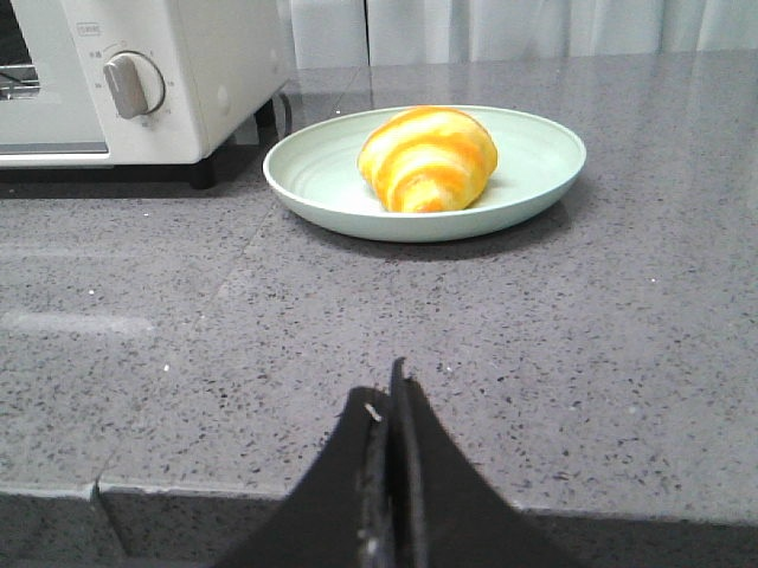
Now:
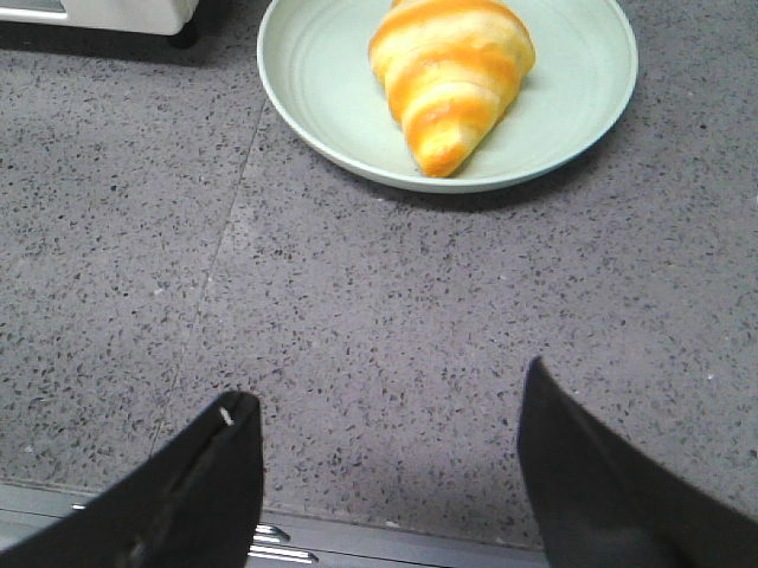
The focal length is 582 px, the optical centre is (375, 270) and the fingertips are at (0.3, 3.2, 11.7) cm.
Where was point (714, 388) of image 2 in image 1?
[730, 361]
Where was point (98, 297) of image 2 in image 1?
[90, 336]
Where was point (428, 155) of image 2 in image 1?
[410, 209]
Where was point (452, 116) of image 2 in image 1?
[429, 178]
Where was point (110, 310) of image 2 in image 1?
[100, 344]
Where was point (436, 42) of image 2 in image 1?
[411, 134]
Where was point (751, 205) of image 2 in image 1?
[721, 240]
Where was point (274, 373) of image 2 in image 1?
[259, 378]
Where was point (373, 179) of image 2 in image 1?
[362, 234]
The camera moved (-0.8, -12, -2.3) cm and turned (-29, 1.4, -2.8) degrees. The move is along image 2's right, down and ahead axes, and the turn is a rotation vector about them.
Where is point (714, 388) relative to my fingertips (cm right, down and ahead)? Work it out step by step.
In image 1: (730, 361)
Lens distortion: small
Without the rotation = (730, 361) rotated by (29, -1.4, 2.8) degrees = (728, 76)
Disparity in y = 76 - 388 = -312 px
Pixels from centre = 76 - 270 = -194 px
Depth = (focal length · move down - pixels from centre · move ahead) / disparity = (582 · (-12) - (-194) · (-2.3)) / (-312) = (-6984 - 446.2) / (-312) = -7430.2 / (-312) = 23.8 cm
Right of the camera ≈ 13.7 cm
Down from the camera ≈ 4.8 cm
Offset = (right, down, depth) - fingertips = (13.7, 4.8, 23.8) - (0.3, 3.2, 11.7) = (13.4, 1.6, 12.1) cm
Would the fingertips close on that exact spot? no
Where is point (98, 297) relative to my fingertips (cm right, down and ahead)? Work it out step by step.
In image 1: (90, 336)
Lens distortion: small
Without the rotation = (90, 336) rotated by (29, -1.4, 2.8) degrees = (52, 11)
Disparity in y = 11 - 297 = -286 px
Pixels from centre = 11 - 270 = -259 px
Depth = (focal length · move down - pixels from centre · move ahead) / disparity = (582 · (-12) - (-259) · (-2.3)) / (-286) = (-6984 - 595.7) / (-286) = -7579.7 / (-286) = 26.5 cm
Right of the camera = (x - centre x) · depth / focal length = (98 - 375) · 26.5 / 582 = -12.6 cm
Down from the camera = (y - centre y) · depth / focal length = (297 - 270) · 26.5 / 582 = 1.2 cm
Offset = (right, down, depth) - fingertips = (-12.6, 1.2, 26.5) - (0.3, 3.2, 11.7) = (-12.9, -2.0, 14.8) cm
Would the fingertips close on that exact spot? no
